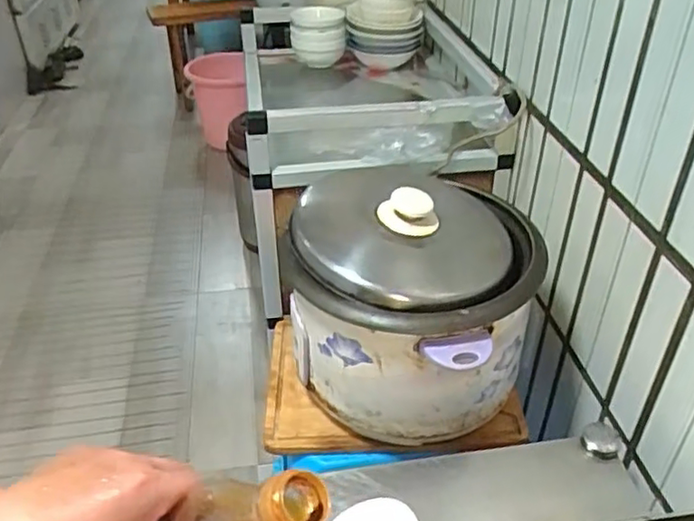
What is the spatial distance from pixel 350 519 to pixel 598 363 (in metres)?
0.39

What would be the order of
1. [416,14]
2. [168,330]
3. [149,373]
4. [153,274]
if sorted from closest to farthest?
[416,14] → [149,373] → [168,330] → [153,274]

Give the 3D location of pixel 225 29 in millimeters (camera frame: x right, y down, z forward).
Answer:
(-511, -973, 2703)

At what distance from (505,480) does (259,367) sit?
3.114 ft

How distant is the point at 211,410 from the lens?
1462 millimetres

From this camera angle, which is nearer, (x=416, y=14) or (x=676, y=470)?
(x=676, y=470)

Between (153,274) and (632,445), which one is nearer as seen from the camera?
(632,445)

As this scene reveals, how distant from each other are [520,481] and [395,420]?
15.1 cm

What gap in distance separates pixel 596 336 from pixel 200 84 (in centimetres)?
197.2

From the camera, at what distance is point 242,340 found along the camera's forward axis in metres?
1.62

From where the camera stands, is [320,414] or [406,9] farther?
[406,9]

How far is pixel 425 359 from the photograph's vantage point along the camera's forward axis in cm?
66.5

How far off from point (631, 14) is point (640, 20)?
0.068ft

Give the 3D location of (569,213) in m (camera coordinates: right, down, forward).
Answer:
(0.296, -0.063, 0.845)

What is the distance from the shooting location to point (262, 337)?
1624 mm

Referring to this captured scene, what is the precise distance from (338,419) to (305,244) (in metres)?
0.22

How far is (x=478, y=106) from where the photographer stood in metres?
0.94

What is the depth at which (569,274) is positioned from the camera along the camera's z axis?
864 mm

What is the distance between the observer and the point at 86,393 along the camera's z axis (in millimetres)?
1470

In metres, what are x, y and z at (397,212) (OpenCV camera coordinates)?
(0.058, -0.055, 0.729)

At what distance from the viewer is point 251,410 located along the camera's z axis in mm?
1452

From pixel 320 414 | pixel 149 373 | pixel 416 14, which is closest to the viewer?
pixel 320 414

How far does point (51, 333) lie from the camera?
1628 mm
